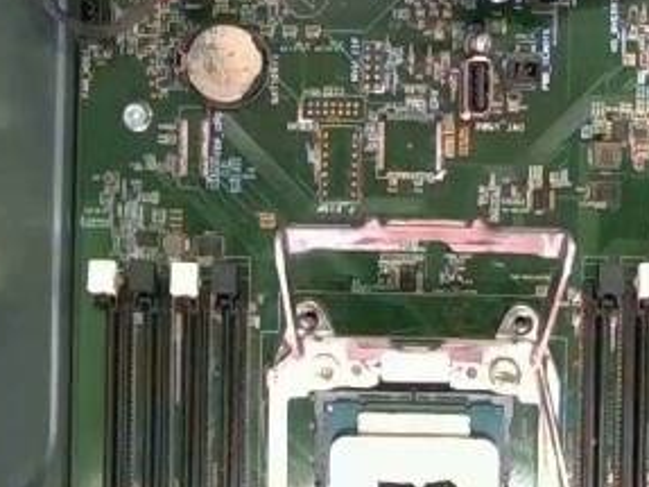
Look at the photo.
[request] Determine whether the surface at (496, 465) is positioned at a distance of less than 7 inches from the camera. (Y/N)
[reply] N
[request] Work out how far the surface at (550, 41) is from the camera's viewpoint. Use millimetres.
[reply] 228
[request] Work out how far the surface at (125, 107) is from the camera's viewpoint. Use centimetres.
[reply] 23.8
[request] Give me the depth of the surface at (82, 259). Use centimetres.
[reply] 24.3
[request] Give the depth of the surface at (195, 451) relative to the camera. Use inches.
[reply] 9.6
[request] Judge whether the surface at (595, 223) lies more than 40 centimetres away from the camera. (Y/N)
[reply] N
